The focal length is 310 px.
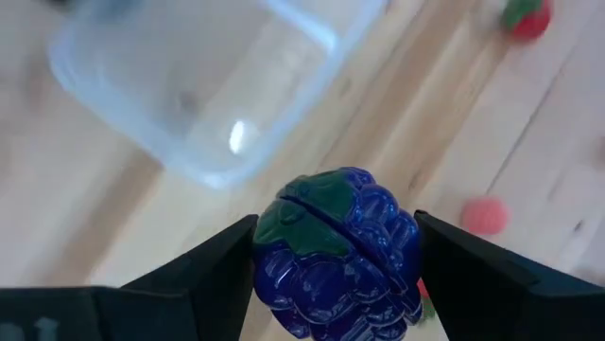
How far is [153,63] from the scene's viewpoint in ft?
0.780

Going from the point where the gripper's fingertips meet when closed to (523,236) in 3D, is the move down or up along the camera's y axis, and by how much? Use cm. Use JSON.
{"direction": "down", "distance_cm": 3.0}

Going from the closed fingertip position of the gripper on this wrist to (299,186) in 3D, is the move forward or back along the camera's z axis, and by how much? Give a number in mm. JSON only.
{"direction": "back", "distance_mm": 22}

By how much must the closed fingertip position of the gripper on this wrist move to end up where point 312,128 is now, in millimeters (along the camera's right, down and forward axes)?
(-5, -54, 129)

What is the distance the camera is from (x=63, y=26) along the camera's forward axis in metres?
0.238

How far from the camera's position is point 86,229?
0.756 ft

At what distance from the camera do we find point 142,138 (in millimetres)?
235

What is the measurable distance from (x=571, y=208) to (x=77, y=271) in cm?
38.5

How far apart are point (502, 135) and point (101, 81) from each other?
0.319 metres

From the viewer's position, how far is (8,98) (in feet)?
0.768

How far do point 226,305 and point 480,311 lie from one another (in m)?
0.060

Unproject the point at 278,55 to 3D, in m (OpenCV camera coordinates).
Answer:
(-0.021, -0.093, 0.241)

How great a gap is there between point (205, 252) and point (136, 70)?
21.9 cm

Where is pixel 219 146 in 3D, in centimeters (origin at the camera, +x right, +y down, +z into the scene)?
(-6.6, -2.1, 23.6)

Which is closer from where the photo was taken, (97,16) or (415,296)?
(415,296)

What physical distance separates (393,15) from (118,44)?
0.219 m

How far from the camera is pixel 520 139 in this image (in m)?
0.242

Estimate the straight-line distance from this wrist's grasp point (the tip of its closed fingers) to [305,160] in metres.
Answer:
0.131

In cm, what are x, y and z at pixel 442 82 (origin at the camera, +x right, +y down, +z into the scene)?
(11.0, -7.2, 24.3)

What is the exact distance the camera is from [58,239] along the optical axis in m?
0.230

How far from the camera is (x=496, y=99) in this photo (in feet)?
0.798

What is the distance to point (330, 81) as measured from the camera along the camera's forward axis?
241 mm

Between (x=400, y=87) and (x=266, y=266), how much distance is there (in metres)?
0.205

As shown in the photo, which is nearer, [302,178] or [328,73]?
[302,178]
